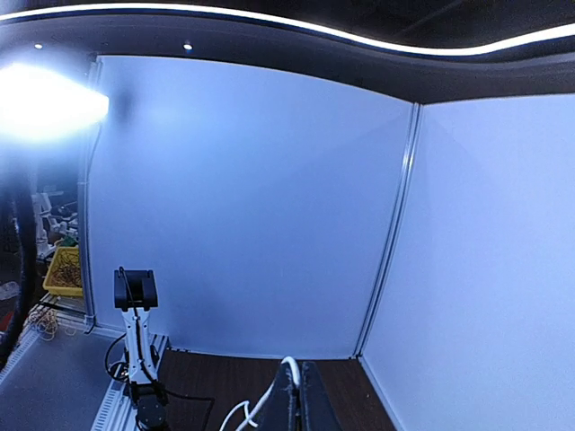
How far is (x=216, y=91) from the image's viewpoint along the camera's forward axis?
80.9 cm

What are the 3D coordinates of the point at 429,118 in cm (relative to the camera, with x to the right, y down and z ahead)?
(42.8, -29.5, 85.7)

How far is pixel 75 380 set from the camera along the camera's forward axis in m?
0.638

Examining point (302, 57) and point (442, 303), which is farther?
point (302, 57)

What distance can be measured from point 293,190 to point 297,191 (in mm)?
14

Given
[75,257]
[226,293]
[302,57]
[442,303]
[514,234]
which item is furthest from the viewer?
[302,57]

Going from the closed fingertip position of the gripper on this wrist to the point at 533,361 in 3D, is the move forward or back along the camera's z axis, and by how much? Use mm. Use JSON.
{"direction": "forward", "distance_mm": 307}

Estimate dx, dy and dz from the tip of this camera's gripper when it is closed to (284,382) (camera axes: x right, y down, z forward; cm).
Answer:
(-0.4, -0.7, -1.5)

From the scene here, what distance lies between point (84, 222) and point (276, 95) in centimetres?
71.8

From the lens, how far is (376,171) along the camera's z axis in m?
0.943

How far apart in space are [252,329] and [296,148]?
0.629m

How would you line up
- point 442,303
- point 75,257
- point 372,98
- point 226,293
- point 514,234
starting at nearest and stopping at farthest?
point 514,234
point 442,303
point 372,98
point 226,293
point 75,257

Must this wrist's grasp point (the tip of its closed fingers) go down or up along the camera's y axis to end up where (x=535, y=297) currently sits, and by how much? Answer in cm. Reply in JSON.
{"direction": "down", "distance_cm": 10.5}

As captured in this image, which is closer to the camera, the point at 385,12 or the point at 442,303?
the point at 442,303

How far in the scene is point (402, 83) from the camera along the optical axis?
3171 millimetres

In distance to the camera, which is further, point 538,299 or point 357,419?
point 357,419

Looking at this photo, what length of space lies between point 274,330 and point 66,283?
87.9cm

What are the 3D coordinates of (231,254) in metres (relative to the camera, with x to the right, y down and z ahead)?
(-0.188, 0.128, 0.933)

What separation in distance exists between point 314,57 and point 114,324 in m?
3.100

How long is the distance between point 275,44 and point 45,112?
9.734 feet

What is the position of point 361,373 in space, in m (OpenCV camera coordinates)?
(0.248, 0.567, 0.964)

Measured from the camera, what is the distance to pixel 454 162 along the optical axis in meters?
0.733

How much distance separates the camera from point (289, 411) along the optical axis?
2.54 inches

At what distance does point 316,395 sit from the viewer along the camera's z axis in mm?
70

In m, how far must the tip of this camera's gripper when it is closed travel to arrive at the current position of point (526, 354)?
0.596

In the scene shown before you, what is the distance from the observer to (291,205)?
3.037 feet

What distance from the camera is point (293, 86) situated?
84.1 cm
